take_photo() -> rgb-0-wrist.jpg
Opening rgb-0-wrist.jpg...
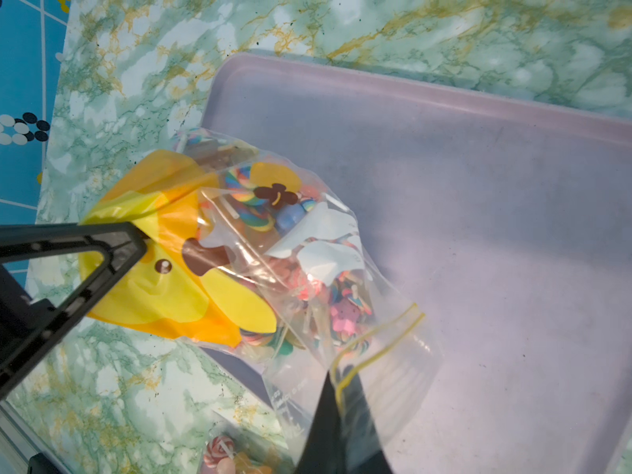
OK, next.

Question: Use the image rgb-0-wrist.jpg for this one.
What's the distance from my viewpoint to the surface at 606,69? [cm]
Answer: approximately 15.1cm

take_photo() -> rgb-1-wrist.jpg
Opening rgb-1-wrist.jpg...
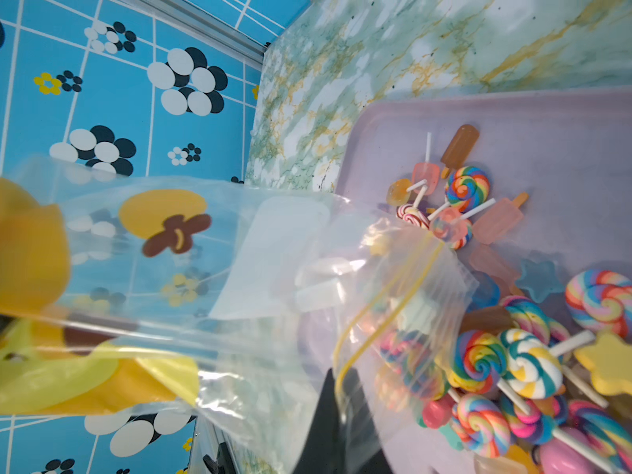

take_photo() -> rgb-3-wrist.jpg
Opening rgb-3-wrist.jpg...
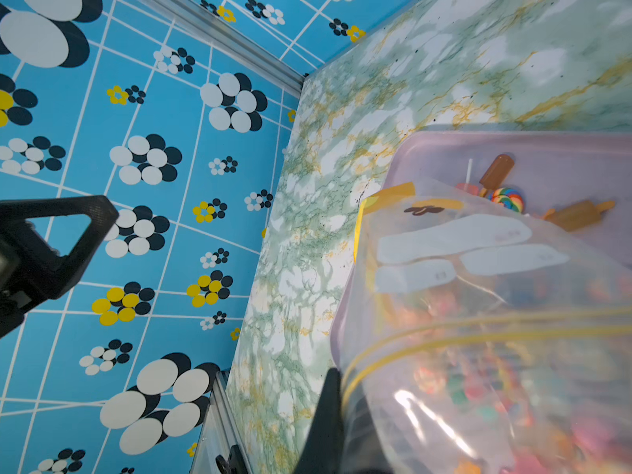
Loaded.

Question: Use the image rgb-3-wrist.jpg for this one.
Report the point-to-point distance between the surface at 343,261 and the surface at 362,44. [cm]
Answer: approximately 35.7cm

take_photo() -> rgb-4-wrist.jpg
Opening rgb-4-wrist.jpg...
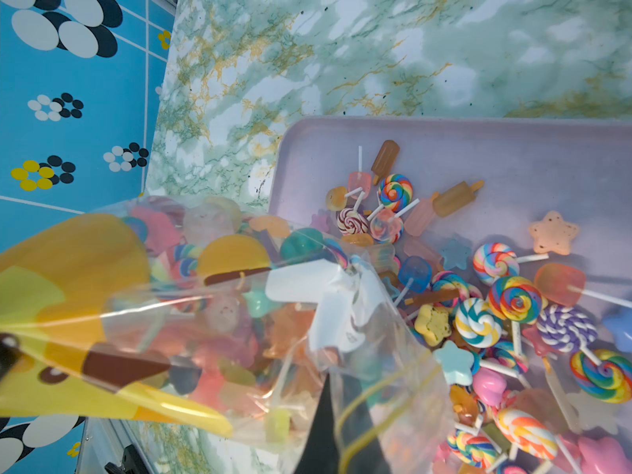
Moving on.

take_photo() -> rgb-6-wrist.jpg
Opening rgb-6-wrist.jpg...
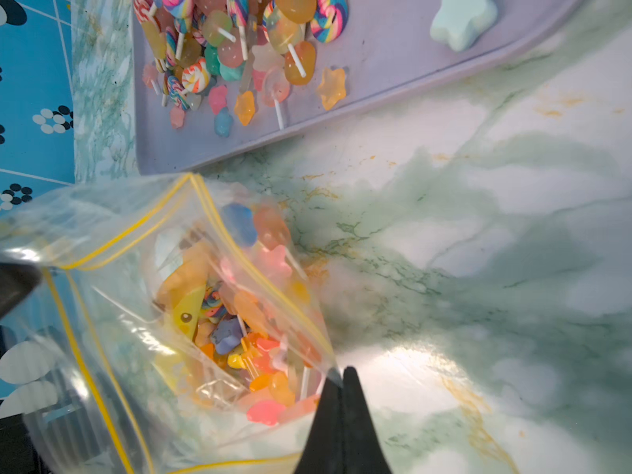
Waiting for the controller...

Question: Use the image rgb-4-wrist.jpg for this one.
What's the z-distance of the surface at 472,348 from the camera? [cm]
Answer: approximately 15.3cm

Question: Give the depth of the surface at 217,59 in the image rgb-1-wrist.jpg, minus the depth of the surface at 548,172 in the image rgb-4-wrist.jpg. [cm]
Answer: 44.2cm

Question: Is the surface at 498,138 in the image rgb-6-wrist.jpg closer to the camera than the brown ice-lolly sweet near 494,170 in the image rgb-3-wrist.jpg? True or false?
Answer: true

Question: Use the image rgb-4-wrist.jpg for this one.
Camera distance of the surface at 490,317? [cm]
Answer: approximately 15.0cm

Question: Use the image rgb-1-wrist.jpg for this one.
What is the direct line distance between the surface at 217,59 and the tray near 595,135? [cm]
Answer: approximately 67.5cm

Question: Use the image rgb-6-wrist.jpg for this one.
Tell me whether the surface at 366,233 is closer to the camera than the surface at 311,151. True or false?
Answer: true

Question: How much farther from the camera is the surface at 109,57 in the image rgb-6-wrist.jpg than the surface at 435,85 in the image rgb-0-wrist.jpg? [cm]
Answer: 21.7cm

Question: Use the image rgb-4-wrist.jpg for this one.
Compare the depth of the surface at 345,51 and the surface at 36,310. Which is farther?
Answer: the surface at 345,51

